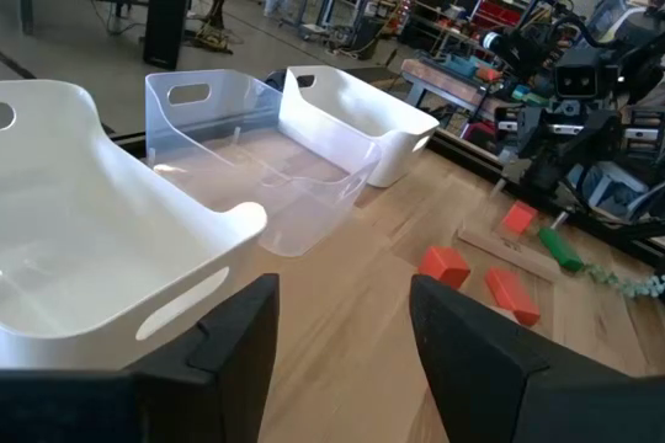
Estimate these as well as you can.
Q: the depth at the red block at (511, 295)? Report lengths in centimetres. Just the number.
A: 36.5
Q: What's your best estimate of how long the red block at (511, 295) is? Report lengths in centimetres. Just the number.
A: 6.0
